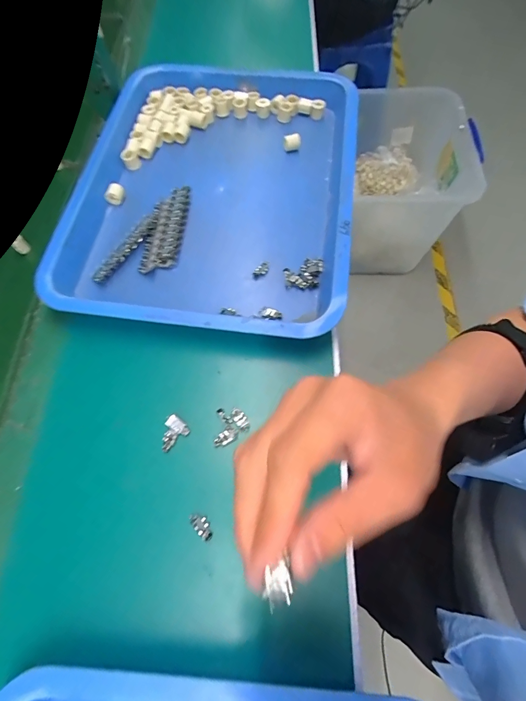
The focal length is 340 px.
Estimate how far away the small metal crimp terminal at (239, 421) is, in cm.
34.5
